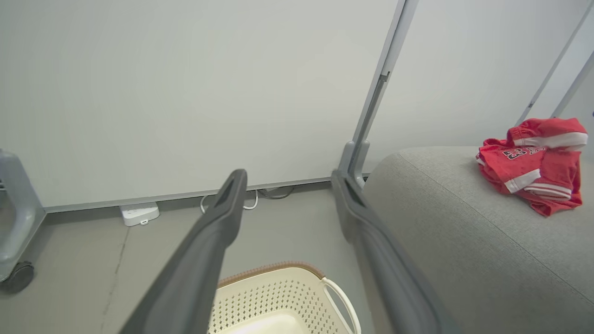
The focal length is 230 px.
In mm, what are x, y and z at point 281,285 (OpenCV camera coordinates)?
(-29, 265, 475)

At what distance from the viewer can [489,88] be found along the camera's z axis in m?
1.008

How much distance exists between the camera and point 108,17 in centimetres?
42.3

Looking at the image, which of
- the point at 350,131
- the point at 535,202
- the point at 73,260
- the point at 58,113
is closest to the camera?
the point at 535,202

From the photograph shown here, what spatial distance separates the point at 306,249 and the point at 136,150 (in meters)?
0.544

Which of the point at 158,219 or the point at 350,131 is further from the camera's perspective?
the point at 350,131

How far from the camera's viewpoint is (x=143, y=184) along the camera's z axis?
62.7 centimetres

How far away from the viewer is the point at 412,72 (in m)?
0.793

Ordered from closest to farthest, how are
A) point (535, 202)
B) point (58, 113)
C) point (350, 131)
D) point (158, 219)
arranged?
point (535, 202)
point (58, 113)
point (158, 219)
point (350, 131)

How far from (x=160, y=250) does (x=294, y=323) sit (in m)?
0.397

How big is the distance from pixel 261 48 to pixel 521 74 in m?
1.299

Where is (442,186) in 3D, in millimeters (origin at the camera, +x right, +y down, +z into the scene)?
(319, 58, 485)

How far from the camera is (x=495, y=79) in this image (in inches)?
39.05

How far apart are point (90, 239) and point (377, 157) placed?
1.009m

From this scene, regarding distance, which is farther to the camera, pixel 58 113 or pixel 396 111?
pixel 396 111

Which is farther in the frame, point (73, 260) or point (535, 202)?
point (73, 260)

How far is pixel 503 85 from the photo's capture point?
1.038 metres

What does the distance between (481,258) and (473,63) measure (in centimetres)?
84.5

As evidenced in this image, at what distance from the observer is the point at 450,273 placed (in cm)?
42.9

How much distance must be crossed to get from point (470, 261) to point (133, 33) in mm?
791

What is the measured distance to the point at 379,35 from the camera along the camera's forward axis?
2.208 ft

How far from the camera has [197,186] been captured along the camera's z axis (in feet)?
2.292

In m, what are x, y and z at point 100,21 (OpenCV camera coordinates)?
(-0.378, -0.270, 0.421)
